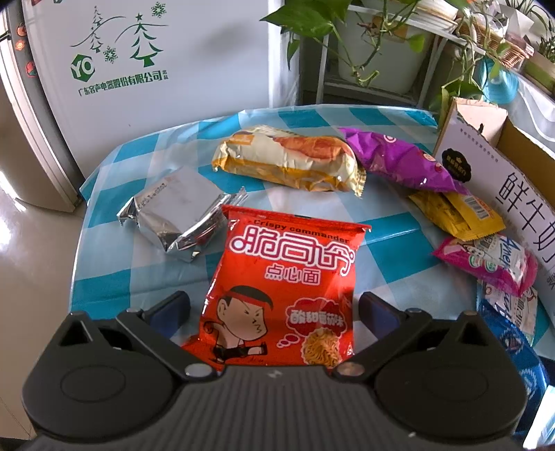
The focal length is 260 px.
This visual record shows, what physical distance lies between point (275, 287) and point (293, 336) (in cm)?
2.7

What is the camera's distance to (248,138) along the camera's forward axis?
189 millimetres

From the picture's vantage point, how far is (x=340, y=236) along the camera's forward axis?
0.149 meters

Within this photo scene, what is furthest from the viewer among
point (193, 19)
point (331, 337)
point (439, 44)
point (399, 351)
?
point (439, 44)

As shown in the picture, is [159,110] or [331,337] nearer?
[331,337]

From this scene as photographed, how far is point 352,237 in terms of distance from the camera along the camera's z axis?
0.151 meters

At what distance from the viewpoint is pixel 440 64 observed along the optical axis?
37.5 centimetres

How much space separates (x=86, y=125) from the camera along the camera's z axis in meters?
0.398

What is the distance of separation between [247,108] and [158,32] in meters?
0.178

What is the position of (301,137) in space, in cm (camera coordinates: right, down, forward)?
(2.0, -7.1, 18.4)

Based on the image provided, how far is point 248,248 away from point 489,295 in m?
0.174

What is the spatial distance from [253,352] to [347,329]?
50 mm

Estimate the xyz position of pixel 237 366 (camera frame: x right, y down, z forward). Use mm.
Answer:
(-10, 35, 61)

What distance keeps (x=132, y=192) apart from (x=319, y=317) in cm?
20.4

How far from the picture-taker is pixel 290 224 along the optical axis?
149mm

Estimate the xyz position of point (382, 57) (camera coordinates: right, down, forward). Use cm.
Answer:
(24.3, -39.7, 44.7)

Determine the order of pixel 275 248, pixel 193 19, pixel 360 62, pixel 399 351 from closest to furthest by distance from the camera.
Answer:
pixel 399 351, pixel 275 248, pixel 193 19, pixel 360 62

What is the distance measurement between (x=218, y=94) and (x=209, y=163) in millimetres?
148

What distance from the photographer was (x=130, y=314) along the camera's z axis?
0.084 meters

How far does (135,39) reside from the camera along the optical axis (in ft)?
0.831

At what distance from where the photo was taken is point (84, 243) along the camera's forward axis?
7.14 inches

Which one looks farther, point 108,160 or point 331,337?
point 108,160

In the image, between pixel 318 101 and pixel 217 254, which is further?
pixel 318 101
